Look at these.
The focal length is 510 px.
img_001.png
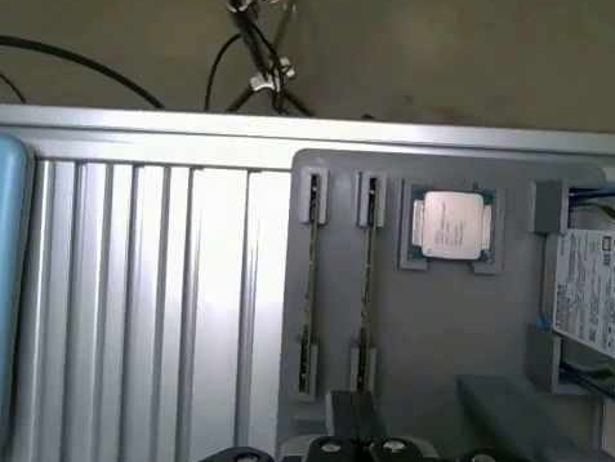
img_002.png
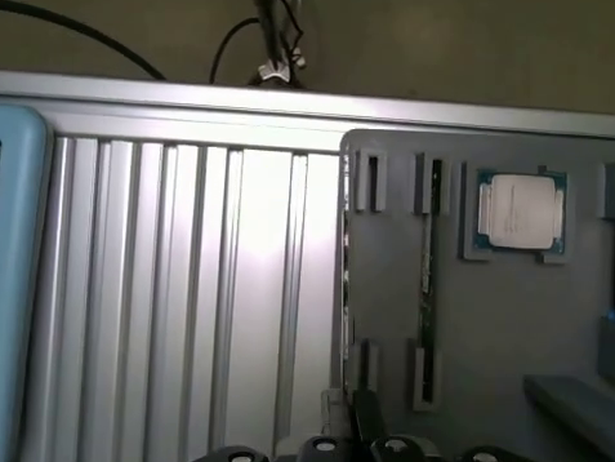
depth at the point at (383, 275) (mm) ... 302
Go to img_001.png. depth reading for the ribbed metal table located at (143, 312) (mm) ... 347
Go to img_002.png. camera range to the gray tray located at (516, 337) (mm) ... 304
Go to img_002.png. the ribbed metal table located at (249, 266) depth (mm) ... 311
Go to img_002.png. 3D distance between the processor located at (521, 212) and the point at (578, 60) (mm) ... 1099
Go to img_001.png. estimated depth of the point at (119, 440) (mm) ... 347
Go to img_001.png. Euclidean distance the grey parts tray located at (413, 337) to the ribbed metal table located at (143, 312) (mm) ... 181
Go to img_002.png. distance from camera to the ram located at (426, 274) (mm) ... 298
